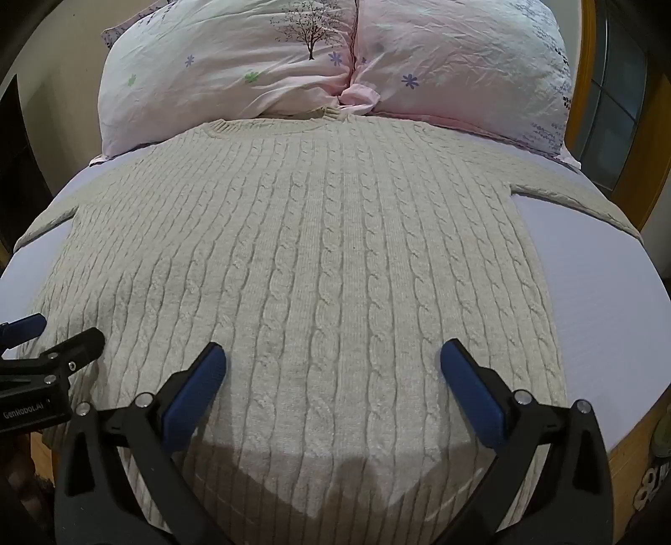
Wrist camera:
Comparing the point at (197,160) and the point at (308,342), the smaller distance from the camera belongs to the point at (308,342).
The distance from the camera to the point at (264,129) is 29 cm.
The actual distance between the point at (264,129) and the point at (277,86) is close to 8 cm.
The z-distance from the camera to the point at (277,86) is 28 cm.
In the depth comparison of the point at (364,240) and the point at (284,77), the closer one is the point at (364,240).
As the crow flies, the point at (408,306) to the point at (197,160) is 27 cm.
